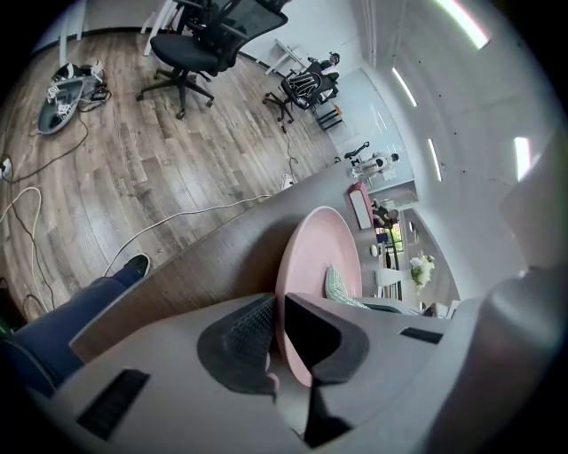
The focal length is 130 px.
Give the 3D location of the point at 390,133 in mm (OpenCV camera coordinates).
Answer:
(3410, -3021, 3006)

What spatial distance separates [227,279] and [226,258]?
17mm

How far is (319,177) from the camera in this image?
0.930ft

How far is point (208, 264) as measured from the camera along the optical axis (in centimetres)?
8.7

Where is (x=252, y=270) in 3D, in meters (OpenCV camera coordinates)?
(-0.026, 0.037, 0.115)

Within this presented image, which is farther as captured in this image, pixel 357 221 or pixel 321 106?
pixel 321 106

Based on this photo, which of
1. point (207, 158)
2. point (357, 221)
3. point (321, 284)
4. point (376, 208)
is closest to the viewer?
point (321, 284)

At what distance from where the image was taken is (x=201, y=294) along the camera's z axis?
3.10 inches

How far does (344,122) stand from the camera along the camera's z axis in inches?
136.97

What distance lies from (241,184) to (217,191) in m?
0.225

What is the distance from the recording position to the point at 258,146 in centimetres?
127.7

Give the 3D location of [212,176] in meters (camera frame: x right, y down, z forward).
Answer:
(-0.494, -0.381, 0.864)

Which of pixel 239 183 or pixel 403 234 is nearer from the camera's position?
pixel 239 183

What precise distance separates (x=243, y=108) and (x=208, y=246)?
72.06 inches

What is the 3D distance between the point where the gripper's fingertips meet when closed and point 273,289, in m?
0.027

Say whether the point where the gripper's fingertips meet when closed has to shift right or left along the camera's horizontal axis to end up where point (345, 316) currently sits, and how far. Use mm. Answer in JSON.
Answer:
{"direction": "right", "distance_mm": 29}

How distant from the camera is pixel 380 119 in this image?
2926 mm

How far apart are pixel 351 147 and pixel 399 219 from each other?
10.839 feet

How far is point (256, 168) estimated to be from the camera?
119.4 centimetres

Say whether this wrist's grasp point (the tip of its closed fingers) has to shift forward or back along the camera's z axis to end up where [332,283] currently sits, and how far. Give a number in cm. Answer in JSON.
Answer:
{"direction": "forward", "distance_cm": 6.3}

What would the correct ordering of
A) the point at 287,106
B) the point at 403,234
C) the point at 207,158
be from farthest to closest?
the point at 403,234 → the point at 287,106 → the point at 207,158

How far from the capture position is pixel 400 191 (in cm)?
394.8

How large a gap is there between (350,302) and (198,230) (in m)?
0.847

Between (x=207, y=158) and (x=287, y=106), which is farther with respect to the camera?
(x=287, y=106)

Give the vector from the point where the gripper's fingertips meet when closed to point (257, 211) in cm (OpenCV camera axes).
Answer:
(-3.2, -7.1, 2.3)

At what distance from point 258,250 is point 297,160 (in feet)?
6.546

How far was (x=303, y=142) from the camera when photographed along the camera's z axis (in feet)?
7.148
